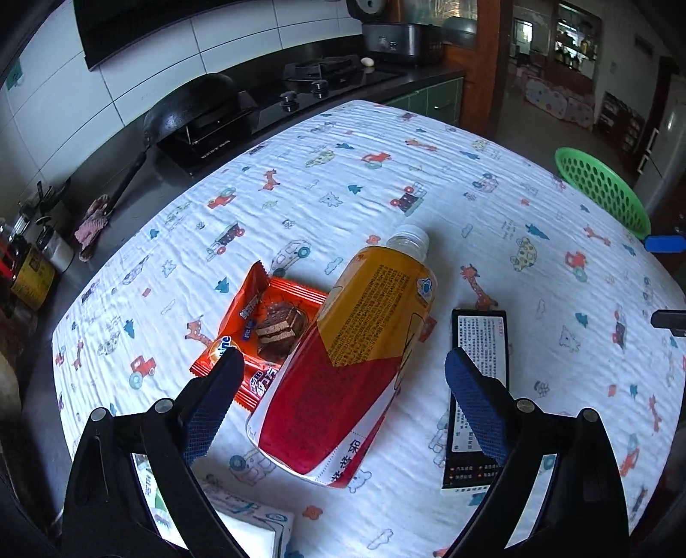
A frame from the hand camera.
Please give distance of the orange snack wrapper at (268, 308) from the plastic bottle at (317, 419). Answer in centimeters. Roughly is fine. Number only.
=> 11
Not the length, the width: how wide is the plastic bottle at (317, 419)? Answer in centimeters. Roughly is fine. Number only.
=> 6
